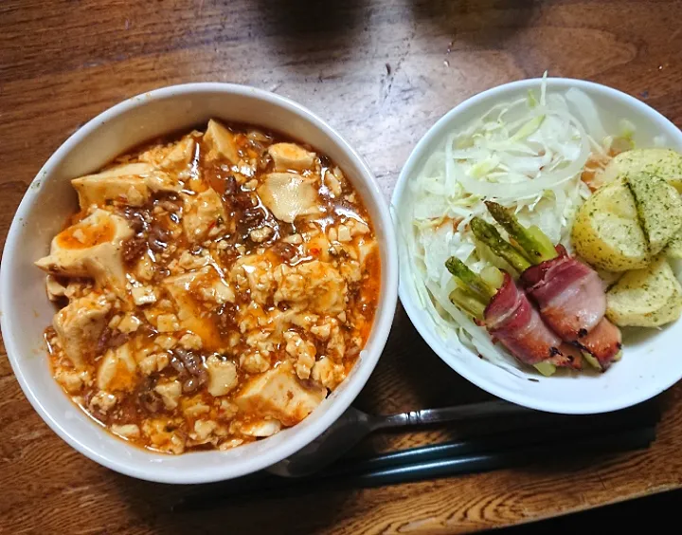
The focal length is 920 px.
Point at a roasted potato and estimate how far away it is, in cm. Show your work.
Pixel: (611, 230)
Opposite edges: (602, 187), (619, 270)
Size in pixels = √((619 − 602)² + (270 − 187)²) = 85 px
Real size ≈ 3.6 cm
Distance from the camera = focal length × real size / size in pixels = 920 × 3.6 / 85 = 39.0 cm
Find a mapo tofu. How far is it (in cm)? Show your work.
Pixel: (209, 288)
Opposite edges: (67, 391), (351, 189)
Size in pixels = √((351 − 67)² + (391 − 189)²) = 349 px
Real size ≈ 13.9 cm
Distance from the camera = focal length × real size / size in pixels = 920 × 13.9 / 349 = 36.6 cm
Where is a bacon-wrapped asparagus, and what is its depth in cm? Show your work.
Pixel: (555, 286)
Opposite edges: (487, 203), (616, 357)
Size in pixels = √((616 − 487)² + (357 − 203)²) = 201 px
Real size ≈ 8.6 cm
Distance from the camera = focal length × real size / size in pixels = 920 × 8.6 / 201 = 39.4 cm
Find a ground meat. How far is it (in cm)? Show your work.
Pixel: (189, 369)
Opposite edges: (178, 347), (199, 387)
Size in pixels = √((199 − 178)² + (387 − 347)²) = 45 px
Real size ≈ 1.8 cm
Distance from the camera = focal length × real size / size in pixels = 920 × 1.8 / 45 = 36.8 cm
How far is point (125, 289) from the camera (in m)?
0.366
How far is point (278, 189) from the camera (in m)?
0.374
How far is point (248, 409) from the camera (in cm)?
36.4
